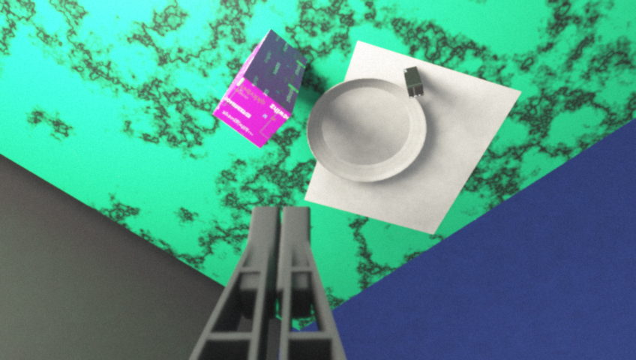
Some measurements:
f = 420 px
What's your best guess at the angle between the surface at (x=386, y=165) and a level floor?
35 deg.
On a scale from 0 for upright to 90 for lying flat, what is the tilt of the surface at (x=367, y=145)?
90 deg.
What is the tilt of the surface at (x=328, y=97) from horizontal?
38 deg.
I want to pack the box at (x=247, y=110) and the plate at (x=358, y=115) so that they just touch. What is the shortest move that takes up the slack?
40 mm.
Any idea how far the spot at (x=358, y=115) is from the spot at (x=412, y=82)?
98 mm.
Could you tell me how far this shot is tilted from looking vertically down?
36 deg.
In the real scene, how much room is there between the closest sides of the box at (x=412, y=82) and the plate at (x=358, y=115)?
4 mm.
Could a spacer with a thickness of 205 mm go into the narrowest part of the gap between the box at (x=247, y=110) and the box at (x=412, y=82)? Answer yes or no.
No.
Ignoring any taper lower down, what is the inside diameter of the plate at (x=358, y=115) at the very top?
156 mm.
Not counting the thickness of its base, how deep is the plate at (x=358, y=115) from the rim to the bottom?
15 mm.
